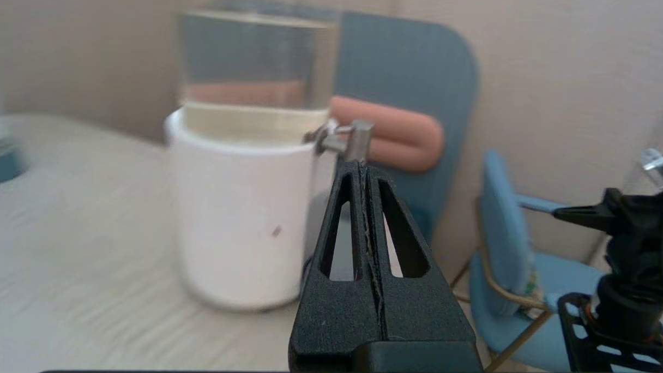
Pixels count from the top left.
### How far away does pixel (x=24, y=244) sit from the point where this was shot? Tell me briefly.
Close to 558 millimeters.

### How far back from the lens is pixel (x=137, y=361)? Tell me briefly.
404 millimeters from the camera.

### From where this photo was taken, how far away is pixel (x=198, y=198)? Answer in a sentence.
I'd estimate 434 millimeters.

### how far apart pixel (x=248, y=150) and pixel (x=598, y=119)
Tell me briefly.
Just about 1218 millimeters.

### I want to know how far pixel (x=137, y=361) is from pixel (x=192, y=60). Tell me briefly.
About 347 millimeters apart.

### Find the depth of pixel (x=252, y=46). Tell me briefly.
365 millimeters, roughly.

